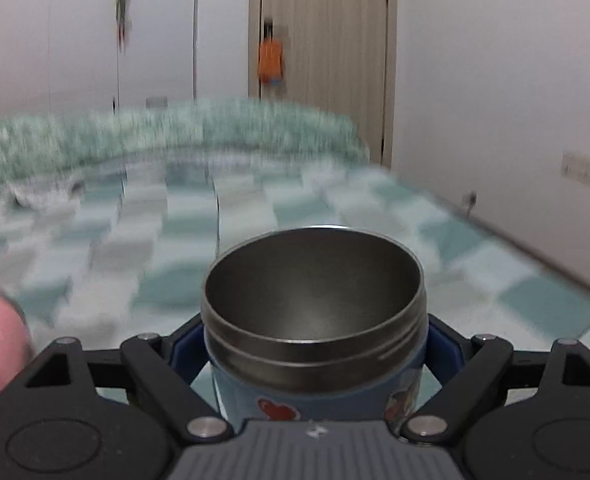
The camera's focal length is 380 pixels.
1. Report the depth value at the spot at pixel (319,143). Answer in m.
1.03 m
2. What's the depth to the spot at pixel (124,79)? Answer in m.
1.83 m
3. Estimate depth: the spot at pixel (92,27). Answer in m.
1.65 m
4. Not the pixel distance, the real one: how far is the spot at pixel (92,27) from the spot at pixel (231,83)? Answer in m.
0.92 m
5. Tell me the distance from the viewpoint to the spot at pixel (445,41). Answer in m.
1.74 m
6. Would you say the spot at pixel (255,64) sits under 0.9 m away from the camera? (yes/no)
no
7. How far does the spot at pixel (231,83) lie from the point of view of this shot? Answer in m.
2.01 m
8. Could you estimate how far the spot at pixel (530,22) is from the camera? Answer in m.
1.19 m
